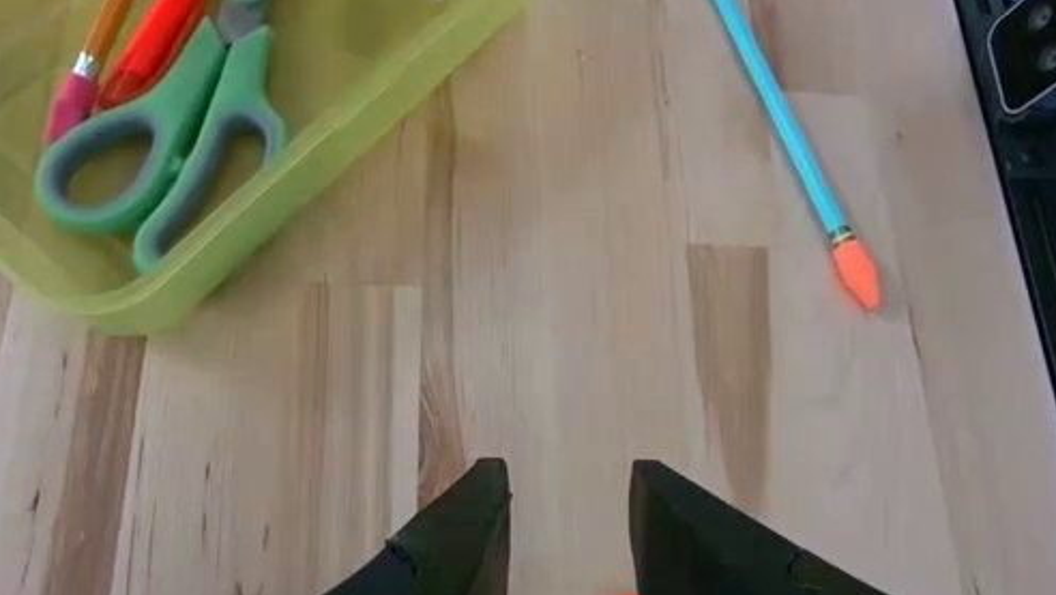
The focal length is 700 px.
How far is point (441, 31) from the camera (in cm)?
25.7
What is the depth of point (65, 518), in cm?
21.5
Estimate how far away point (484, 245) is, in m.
0.25
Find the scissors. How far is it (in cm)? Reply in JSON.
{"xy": [209, 91], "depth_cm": 25.3}
